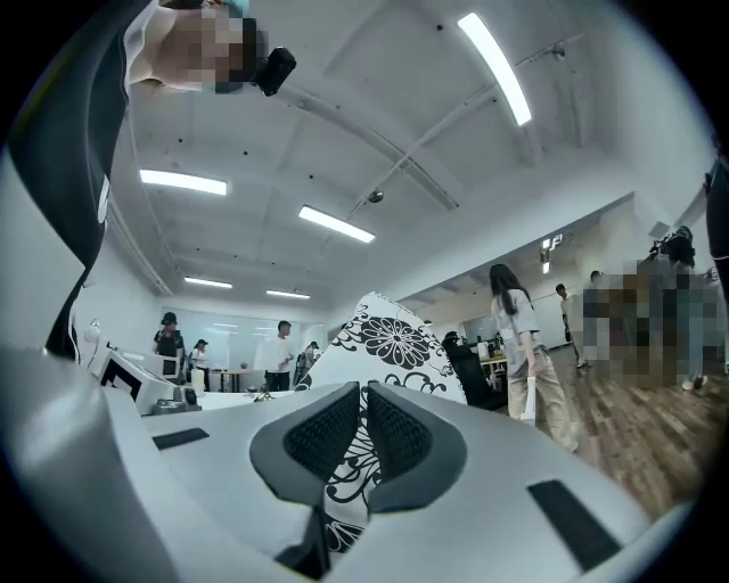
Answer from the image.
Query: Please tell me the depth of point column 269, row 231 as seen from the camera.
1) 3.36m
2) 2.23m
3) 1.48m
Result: 1
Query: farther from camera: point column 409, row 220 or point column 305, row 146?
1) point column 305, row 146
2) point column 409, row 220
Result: 2
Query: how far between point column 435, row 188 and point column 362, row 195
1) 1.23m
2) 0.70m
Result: 1
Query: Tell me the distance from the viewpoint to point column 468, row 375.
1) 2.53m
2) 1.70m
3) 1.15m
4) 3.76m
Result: 2
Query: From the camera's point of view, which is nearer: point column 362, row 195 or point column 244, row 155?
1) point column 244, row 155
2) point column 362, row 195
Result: 1
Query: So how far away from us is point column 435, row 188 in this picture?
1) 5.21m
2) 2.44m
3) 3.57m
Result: 2
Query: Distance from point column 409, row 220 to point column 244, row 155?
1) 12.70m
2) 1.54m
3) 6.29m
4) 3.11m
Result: 4
